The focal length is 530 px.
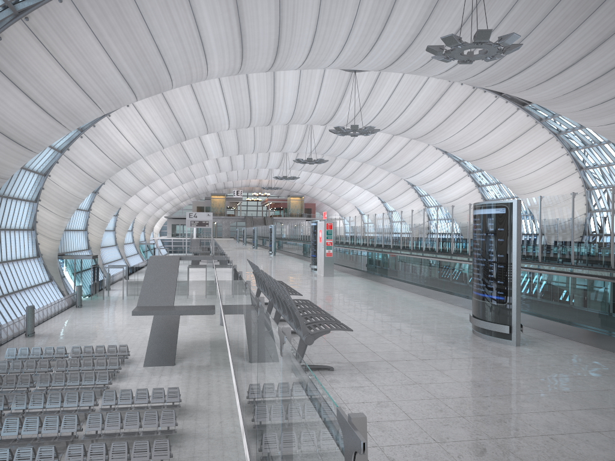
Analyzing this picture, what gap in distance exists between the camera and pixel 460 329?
7.96 m

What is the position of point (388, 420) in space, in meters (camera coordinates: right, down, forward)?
(0.62, 1.45, 4.07)

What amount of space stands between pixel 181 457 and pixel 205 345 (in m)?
15.0

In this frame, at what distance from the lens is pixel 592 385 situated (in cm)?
507

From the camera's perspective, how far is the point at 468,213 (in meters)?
13.5

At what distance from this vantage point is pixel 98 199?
198ft

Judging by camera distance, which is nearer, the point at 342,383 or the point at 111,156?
the point at 342,383

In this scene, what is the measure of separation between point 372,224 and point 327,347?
15.2 meters

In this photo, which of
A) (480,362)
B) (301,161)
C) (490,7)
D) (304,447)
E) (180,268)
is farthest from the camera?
(301,161)

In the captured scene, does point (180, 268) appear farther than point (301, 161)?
No

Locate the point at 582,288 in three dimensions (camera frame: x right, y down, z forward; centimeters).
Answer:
(372, 78, 720)

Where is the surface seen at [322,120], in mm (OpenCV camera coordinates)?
(1383, -10301, 50057)

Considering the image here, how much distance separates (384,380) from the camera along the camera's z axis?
5172mm

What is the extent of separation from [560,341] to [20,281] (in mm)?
38855

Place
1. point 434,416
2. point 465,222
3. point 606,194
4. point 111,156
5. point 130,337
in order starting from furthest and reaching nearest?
point 111,156
point 130,337
point 465,222
point 606,194
point 434,416

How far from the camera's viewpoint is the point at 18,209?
1519 inches

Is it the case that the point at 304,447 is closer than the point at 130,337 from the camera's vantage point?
Yes

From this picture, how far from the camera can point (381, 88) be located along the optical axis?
4439cm

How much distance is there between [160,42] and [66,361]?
15354mm

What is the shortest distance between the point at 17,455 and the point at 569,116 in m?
38.1

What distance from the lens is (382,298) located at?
1167 centimetres

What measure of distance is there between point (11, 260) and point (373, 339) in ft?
123

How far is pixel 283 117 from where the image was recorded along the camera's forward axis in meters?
48.1
